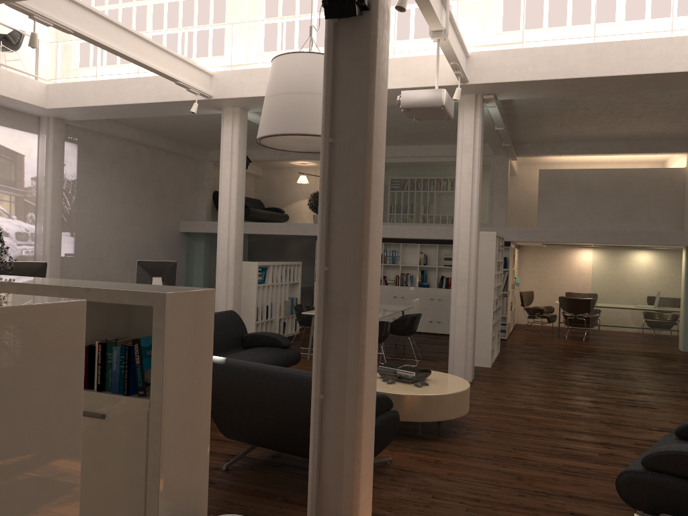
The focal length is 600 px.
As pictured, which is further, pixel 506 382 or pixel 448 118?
pixel 506 382

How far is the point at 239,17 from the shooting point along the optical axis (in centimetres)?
1221

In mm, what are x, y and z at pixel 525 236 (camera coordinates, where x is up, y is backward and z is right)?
(560, -15284, 4645)

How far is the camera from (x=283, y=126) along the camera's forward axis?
7.55m

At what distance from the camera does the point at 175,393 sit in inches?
143

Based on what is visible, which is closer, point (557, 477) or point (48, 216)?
point (557, 477)

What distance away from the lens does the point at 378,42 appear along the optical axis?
4.39m

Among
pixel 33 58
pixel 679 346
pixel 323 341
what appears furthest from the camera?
pixel 679 346

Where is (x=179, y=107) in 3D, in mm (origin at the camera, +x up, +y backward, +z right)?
(3055, -12123, -3356)

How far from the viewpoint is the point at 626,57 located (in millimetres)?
8868

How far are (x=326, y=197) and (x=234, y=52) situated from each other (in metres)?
7.87

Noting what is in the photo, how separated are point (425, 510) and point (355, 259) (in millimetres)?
2368

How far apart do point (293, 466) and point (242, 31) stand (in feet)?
30.4

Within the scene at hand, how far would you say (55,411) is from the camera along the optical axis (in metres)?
2.75

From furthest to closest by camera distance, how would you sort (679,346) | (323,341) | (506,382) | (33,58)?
(679,346) > (33,58) > (506,382) > (323,341)

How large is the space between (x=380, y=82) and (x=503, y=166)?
41.4ft

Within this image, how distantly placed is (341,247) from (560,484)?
11.3ft

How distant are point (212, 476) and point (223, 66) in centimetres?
800

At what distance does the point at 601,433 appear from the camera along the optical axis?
7.59 metres

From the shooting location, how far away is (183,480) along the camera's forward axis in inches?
147

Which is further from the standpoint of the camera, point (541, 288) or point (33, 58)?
point (541, 288)

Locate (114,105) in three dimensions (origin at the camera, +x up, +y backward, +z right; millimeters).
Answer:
(3081, -12011, -4625)

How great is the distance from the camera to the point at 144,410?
11.6 feet
